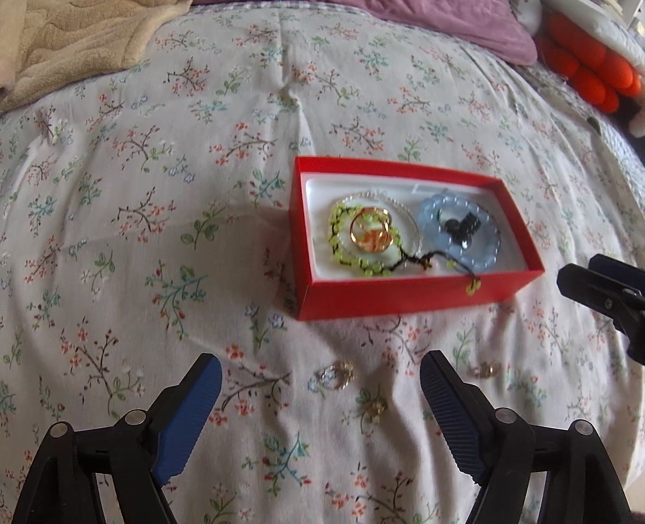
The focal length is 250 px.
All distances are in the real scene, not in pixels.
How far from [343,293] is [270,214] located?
0.322 feet

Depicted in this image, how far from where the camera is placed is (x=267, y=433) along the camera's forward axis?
0.518ft

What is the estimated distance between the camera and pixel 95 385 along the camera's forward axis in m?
0.15

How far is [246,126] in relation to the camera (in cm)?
25.2

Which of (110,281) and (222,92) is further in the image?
(222,92)

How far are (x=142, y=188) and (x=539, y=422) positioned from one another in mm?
400

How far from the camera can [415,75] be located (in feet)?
1.06

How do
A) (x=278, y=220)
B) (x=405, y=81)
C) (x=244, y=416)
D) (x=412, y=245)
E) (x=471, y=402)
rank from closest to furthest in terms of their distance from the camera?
(x=471, y=402), (x=244, y=416), (x=412, y=245), (x=278, y=220), (x=405, y=81)

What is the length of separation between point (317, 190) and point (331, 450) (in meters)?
0.17

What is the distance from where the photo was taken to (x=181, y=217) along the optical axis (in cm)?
20.6

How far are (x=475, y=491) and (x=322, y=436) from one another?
5.13 inches

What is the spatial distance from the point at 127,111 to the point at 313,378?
0.35 metres

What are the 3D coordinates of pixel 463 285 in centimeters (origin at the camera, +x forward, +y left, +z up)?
(17.2, -8.9, -0.9)

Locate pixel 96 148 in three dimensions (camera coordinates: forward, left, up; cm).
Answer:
(23.5, 25.3, 13.7)

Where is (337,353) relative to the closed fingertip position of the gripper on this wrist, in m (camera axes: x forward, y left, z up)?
(0.058, -0.010, -0.019)

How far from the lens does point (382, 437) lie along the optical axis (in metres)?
0.17

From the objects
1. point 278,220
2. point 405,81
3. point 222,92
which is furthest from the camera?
point 405,81

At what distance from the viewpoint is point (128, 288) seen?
17.9 centimetres

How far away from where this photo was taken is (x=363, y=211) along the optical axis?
19.1 centimetres

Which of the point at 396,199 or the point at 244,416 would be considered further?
the point at 396,199

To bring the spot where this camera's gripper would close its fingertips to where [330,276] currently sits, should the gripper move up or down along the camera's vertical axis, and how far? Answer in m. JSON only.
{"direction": "up", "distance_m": 0.032}

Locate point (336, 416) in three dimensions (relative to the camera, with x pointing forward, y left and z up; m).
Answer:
(0.171, -0.008, -0.092)

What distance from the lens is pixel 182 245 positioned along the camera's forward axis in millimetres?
197

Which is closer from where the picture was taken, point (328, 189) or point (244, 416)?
point (244, 416)

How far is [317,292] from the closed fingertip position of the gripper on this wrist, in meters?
0.03

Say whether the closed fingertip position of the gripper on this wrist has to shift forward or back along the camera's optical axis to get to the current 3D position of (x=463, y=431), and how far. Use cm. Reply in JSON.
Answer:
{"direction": "back", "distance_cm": 6.1}

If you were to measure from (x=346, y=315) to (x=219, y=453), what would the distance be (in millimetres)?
122
